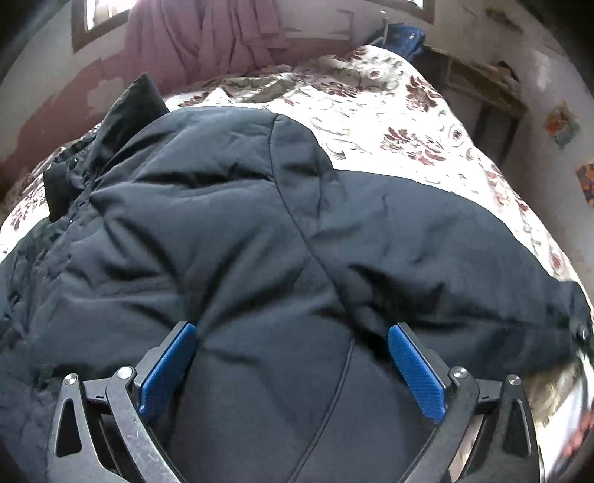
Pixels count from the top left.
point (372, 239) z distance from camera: 13 cm.
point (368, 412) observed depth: 8 cm.
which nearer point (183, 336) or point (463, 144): Point (183, 336).
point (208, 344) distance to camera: 10 cm.
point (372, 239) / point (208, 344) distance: 11 cm.
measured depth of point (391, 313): 12 cm.
